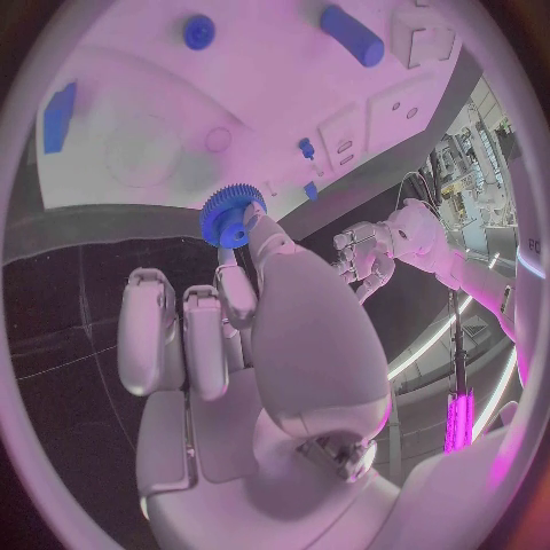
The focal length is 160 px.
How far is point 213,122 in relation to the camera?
0.313 ft

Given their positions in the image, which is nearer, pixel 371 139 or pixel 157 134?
pixel 157 134

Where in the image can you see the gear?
(233,217)

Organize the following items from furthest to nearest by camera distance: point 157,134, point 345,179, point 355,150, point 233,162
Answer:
point 345,179
point 355,150
point 233,162
point 157,134

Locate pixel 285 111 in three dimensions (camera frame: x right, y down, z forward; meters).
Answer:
(0.015, -0.119, 0.111)

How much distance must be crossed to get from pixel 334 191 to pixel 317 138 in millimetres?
217

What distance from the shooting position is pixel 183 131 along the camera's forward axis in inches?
3.51

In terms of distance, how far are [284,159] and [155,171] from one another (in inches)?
5.87

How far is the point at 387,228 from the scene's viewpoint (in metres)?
0.239

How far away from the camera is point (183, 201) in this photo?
0.535 feet

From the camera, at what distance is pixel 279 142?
14.7cm

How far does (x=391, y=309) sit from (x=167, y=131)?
1403 mm

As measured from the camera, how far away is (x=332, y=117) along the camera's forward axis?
0.128 metres

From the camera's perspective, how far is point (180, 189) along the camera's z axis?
14.4 centimetres

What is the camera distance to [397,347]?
98.7 centimetres

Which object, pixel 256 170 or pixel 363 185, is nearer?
pixel 256 170

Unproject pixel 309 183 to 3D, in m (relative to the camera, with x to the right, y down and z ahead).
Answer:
(0.074, -0.133, 0.259)

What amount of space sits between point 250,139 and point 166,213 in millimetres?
125
